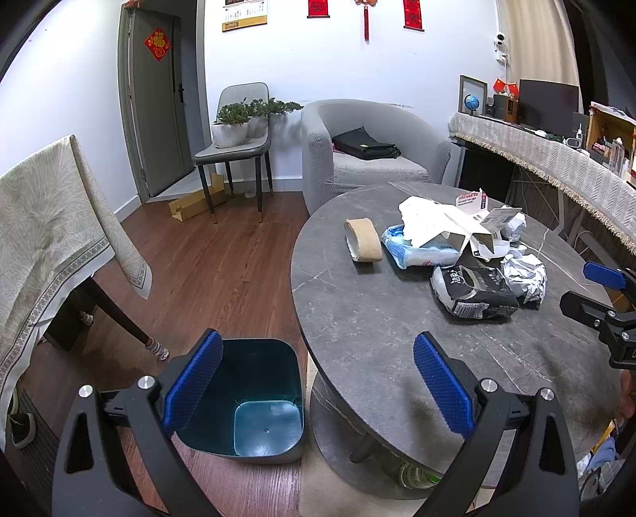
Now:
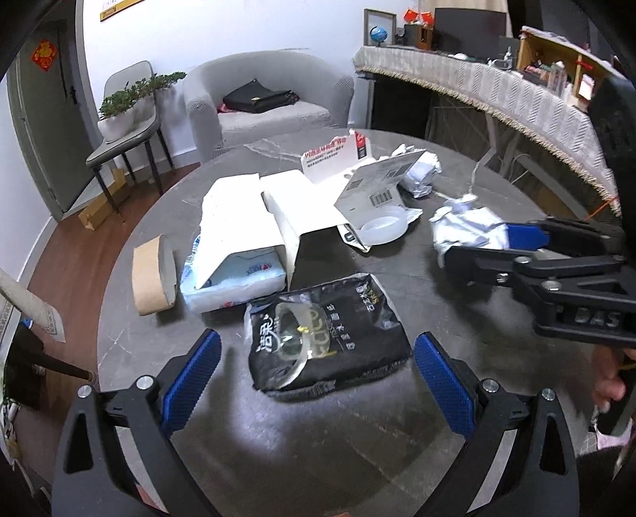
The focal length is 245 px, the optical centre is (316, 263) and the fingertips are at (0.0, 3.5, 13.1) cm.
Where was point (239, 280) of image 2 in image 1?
[438, 249]
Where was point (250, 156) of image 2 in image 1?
[397, 191]
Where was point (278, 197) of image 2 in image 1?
[451, 215]
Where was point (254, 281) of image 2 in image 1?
[446, 252]
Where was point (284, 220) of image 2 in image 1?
[459, 226]
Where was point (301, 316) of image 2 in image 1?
[470, 274]
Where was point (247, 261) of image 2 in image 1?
[439, 242]
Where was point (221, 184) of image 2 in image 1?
[412, 200]
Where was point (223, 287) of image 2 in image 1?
[432, 250]
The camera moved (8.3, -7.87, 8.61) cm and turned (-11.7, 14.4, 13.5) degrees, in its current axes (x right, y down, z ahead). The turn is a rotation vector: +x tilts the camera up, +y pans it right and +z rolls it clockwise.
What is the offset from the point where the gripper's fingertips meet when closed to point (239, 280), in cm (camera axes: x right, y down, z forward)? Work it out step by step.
Match in image 1: (438, 249)
Lens distortion: too large to triangulate
Depth ≈ 11.5 cm
Right of the camera = (x - centre x) · depth / focal length = (239 - 316) · 11.5 / 245 = -3.6 cm
Down from the camera = (y - centre y) · depth / focal length = (280 - 263) · 11.5 / 245 = 0.8 cm
Offset = (right, down, depth) - fingertips = (-3.6, 0.8, 11.5) - (0.0, 3.5, 13.1) = (-3.6, -2.7, -1.6) cm
Between the fingers? no
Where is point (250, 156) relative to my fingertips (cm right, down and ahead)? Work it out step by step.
Match in image 1: (397, 191)
Lens distortion: too large to triangulate
Depth ≈ 27.3 cm
Right of the camera ≈ -8.0 cm
Down from the camera ≈ -13.1 cm
Offset = (right, down, depth) - fingertips = (-8.0, -13.1, 27.3) - (0.0, 3.5, 13.1) = (-8.0, -16.6, 14.2) cm
Between the fingers? no
